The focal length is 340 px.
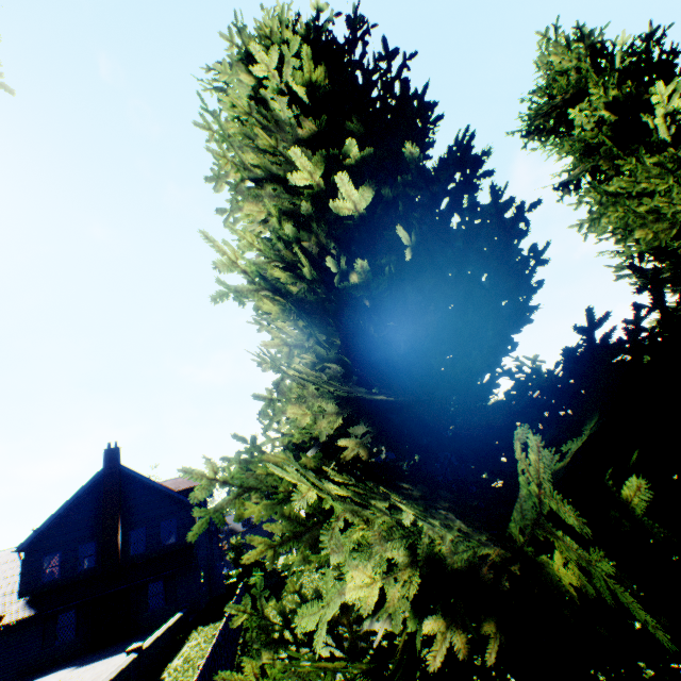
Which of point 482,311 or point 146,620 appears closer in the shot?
point 482,311

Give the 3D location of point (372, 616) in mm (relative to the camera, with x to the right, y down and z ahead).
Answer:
(327, 2778, 3426)

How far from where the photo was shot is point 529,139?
38.1ft

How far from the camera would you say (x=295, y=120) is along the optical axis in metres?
4.62

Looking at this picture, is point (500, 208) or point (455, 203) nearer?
point (455, 203)

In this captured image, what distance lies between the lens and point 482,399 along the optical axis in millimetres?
3104

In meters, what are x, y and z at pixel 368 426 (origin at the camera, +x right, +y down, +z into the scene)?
(0.30, 0.91, 3.60)

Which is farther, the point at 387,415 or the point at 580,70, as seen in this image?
the point at 580,70

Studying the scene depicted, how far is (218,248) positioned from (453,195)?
222 centimetres

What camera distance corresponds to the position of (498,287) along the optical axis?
3346mm

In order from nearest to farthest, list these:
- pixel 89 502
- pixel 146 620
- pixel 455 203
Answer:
1. pixel 455 203
2. pixel 146 620
3. pixel 89 502

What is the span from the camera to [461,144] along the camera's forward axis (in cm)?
469

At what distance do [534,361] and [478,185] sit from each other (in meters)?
3.69

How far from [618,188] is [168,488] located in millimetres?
30066

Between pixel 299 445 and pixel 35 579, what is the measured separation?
2948cm

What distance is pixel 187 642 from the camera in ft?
48.6

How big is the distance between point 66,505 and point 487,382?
30.7 metres

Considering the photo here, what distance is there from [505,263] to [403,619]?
3.49 meters

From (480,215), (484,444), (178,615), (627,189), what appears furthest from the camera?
(178,615)

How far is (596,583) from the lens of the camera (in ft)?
4.42

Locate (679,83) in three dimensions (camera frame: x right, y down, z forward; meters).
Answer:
(7.57, -5.74, 7.61)

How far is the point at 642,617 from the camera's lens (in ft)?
3.66

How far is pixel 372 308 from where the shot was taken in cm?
291
